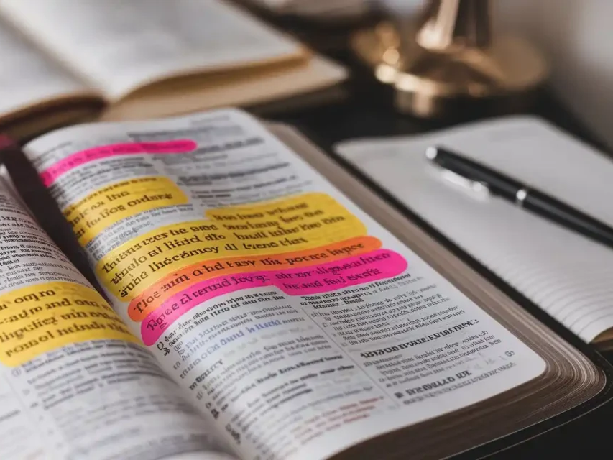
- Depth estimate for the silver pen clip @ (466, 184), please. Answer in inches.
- Around 25.2 in.
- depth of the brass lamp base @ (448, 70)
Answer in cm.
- Estimated at 72.6 cm.
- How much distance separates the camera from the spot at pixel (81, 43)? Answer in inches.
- 29.6 in, roughly.
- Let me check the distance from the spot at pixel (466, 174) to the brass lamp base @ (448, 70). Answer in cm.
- Straight line: 11.4 cm.
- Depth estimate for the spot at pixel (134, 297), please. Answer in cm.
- Its depth is about 50.5 cm.
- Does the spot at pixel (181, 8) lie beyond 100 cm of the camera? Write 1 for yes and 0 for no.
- 0
